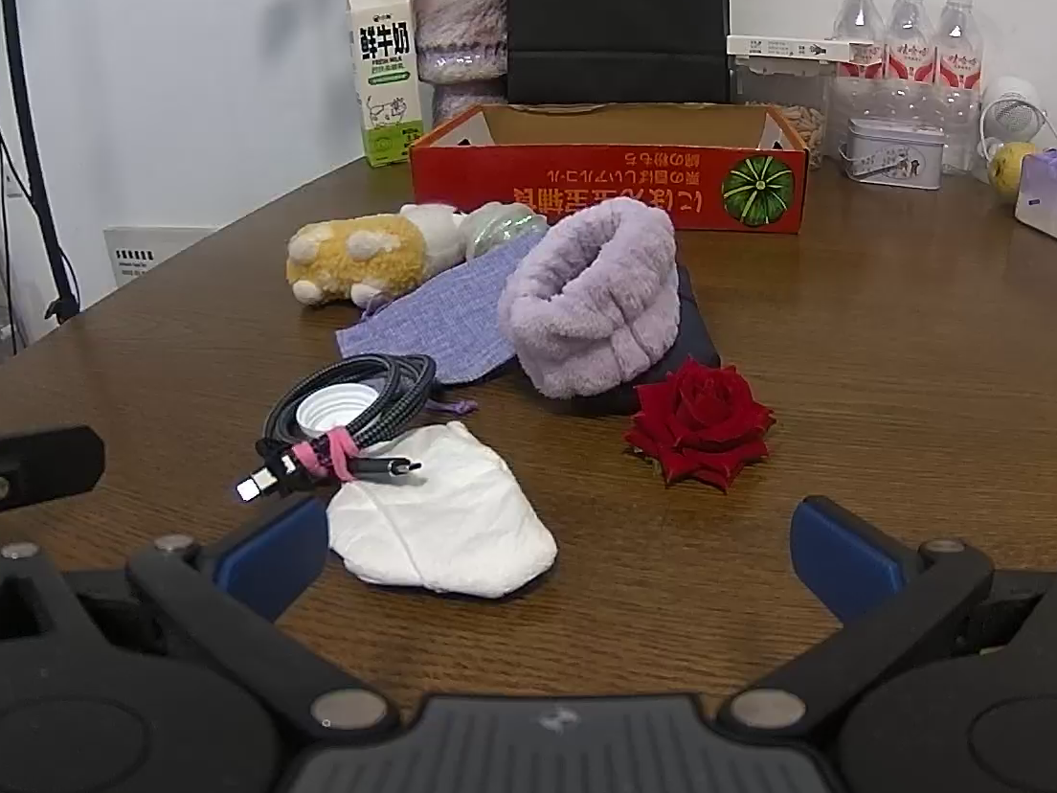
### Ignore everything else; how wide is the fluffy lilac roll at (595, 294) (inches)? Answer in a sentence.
From the image, the width of the fluffy lilac roll at (595, 294) is estimated at 3.3 in.

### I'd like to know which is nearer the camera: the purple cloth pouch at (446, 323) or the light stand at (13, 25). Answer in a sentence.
In this photo, of the purple cloth pouch at (446, 323) and the light stand at (13, 25), the one closer to the camera is the purple cloth pouch.

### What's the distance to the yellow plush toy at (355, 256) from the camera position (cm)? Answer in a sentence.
From the viewpoint of this photo, the yellow plush toy at (355, 256) is 42.5 cm away.

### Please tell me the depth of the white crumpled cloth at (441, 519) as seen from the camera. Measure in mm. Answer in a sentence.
The white crumpled cloth at (441, 519) appears at a camera distance of 257 mm.

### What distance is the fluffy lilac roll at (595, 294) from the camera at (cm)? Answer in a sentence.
The distance from the camera to the fluffy lilac roll at (595, 294) is 29.6 cm.

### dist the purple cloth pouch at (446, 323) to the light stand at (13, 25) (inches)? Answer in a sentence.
The purple cloth pouch at (446, 323) and the light stand at (13, 25) are 32.7 in apart.

